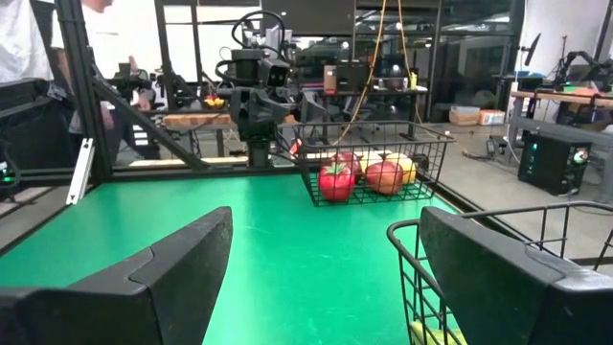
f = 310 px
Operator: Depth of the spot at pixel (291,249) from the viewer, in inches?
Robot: 17.6
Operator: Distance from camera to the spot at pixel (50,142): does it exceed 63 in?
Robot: yep
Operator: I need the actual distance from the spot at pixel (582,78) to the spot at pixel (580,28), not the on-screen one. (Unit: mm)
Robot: 1130
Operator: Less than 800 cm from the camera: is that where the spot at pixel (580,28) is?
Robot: yep
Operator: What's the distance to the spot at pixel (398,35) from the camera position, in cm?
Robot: 457.3
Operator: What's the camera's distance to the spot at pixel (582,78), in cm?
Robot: 314.8
